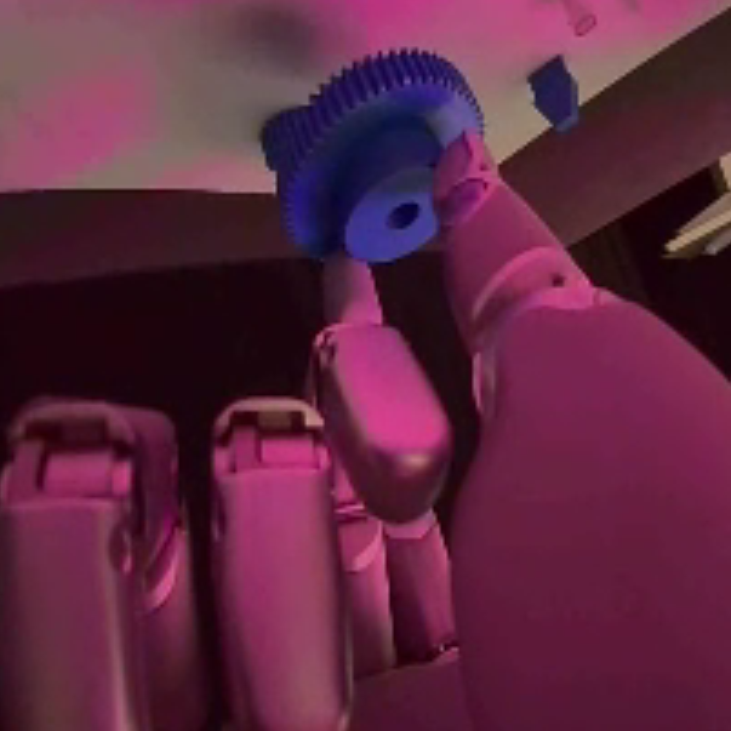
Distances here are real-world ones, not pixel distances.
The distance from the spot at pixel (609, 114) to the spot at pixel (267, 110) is 8.9 inches.
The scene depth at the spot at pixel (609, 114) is 10.8 inches.
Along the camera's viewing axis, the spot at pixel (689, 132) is 13.8 inches out.
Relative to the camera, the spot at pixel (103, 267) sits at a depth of 8.9 inches.
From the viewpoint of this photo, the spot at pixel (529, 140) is 10.6 inches away.
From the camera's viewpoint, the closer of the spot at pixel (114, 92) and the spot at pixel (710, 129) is the spot at pixel (114, 92).
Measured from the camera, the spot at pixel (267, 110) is 6.6 inches away.
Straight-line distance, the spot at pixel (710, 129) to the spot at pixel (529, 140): 9.8 inches.
